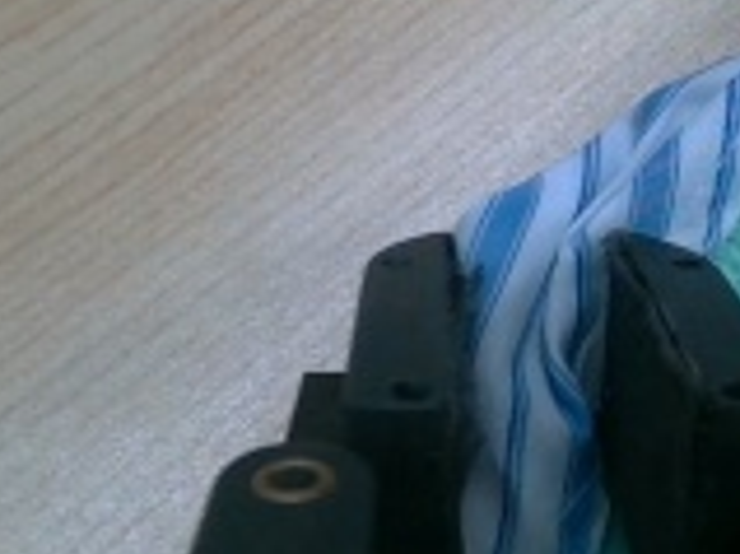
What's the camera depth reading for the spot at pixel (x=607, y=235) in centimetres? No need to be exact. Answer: 9 cm
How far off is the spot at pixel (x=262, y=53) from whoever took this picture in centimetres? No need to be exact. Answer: 12 cm
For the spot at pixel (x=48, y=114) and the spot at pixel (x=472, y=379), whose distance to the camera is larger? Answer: the spot at pixel (x=48, y=114)
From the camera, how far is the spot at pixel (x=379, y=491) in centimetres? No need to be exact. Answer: 7 cm
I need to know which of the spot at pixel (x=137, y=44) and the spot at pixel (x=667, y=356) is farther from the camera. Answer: the spot at pixel (x=137, y=44)
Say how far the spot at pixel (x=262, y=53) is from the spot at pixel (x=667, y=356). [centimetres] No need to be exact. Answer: 7 cm
